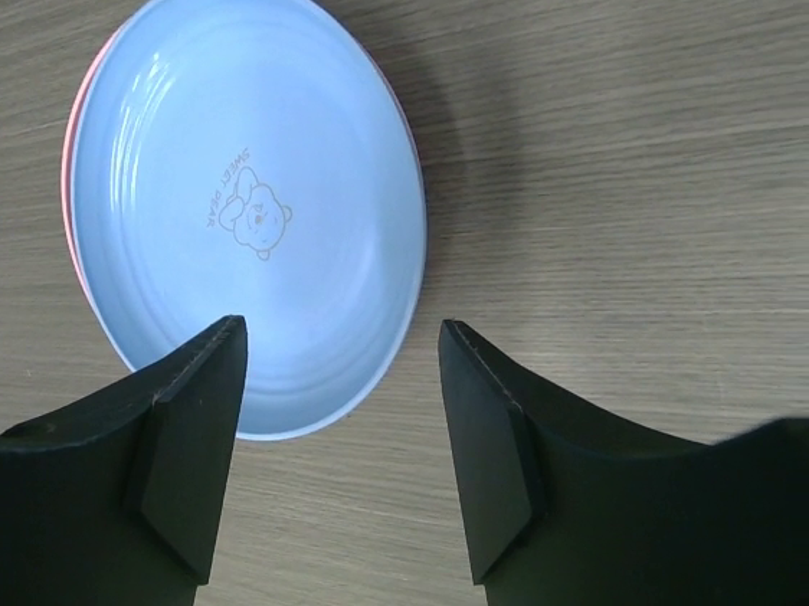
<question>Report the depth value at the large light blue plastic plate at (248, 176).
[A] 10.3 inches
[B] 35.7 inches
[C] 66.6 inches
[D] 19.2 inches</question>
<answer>A</answer>
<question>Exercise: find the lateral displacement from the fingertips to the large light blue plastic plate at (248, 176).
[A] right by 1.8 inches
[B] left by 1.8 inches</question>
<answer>B</answer>
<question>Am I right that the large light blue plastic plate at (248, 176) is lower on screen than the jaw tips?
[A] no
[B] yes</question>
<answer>A</answer>
